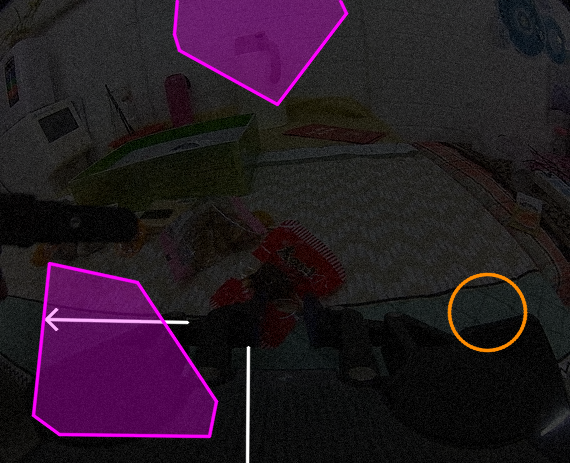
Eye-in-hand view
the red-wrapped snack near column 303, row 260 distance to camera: 16.6 cm
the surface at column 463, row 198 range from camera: 25.9 cm
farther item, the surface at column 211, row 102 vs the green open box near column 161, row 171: The surface at column 211, row 102
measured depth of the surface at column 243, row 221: 22.2 cm
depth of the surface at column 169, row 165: 29.8 cm
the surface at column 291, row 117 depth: 70.8 cm
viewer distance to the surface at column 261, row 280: 15.9 cm
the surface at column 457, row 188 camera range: 27.9 cm
